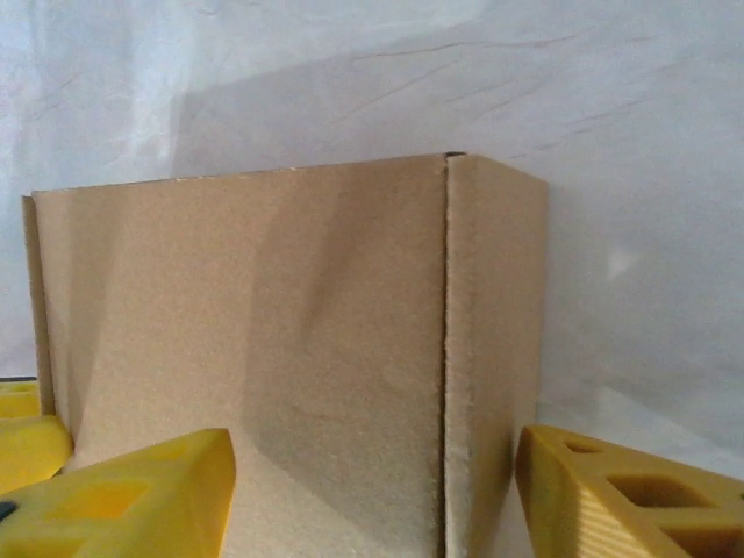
(1) how much do i slide the jaws over and up or down so they're lined up on the cardboard located at (340, 314)
Solution: Left 0.6 centimeters and up 3.1 centimeters
